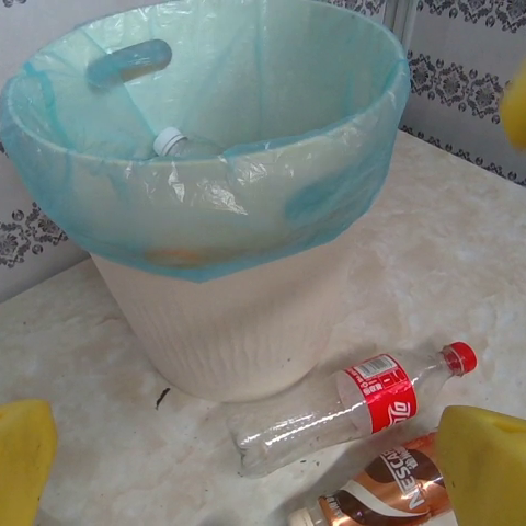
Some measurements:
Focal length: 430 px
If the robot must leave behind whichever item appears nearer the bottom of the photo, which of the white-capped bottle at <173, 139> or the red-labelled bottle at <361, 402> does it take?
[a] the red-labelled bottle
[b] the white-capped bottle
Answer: b
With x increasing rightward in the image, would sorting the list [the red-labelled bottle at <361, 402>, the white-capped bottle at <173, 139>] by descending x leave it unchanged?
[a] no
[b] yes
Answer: b
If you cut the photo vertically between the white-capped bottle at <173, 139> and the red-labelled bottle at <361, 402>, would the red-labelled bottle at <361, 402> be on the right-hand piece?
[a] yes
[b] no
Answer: a
